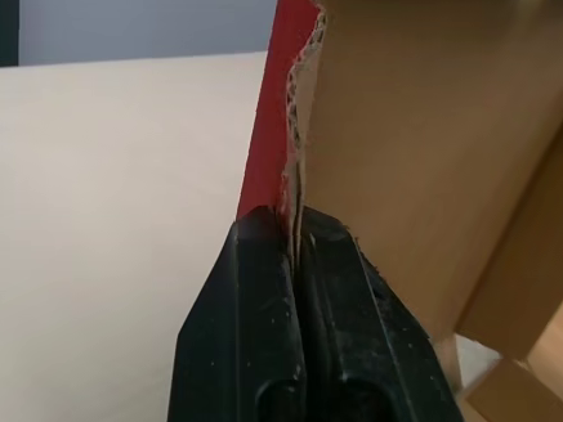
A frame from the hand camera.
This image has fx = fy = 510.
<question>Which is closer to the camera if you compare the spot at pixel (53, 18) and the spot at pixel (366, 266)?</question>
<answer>Pretty sure it's the spot at pixel (366, 266).</answer>
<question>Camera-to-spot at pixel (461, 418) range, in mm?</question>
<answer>I'd say 60 mm.</answer>
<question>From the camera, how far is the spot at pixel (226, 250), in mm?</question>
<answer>75 mm from the camera.</answer>
